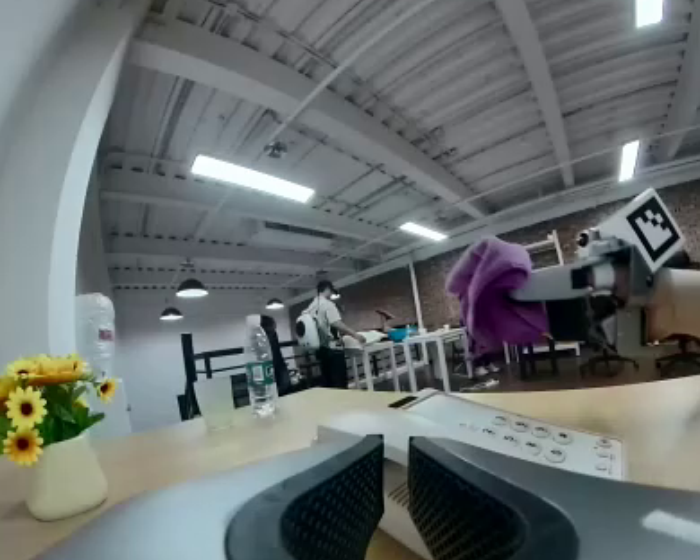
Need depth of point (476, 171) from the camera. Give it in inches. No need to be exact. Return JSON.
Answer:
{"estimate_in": 146}
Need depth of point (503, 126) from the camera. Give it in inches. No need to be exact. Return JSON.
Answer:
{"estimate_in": 111}
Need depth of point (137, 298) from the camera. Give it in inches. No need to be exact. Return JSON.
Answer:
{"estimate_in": 194}
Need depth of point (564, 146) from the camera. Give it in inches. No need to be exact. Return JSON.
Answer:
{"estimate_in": 107}
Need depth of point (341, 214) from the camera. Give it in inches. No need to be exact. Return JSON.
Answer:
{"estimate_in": 184}
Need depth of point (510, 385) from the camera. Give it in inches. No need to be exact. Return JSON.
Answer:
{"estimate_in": 111}
